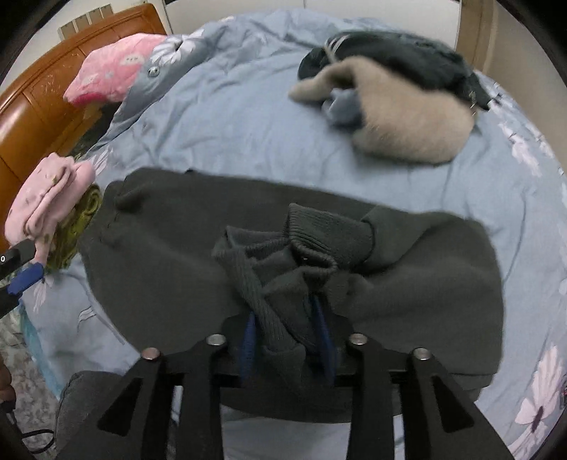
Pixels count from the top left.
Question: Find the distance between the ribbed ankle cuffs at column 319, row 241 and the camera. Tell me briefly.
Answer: 4.9 inches, roughly.

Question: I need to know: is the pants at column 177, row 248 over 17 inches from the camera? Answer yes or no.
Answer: no

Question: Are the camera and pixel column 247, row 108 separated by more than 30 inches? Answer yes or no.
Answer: no

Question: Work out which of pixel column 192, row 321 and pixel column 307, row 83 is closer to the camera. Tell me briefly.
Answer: Pixel column 192, row 321 is nearer the lens.

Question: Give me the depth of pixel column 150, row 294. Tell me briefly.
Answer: Maybe 6.4 inches.

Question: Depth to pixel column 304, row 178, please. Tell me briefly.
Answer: Estimated at 9.5 inches.

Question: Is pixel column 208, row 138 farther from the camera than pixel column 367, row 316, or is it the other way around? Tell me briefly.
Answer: Farther: pixel column 208, row 138

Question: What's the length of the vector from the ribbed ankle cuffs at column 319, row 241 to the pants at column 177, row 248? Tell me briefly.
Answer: Roughly 5.2 inches.

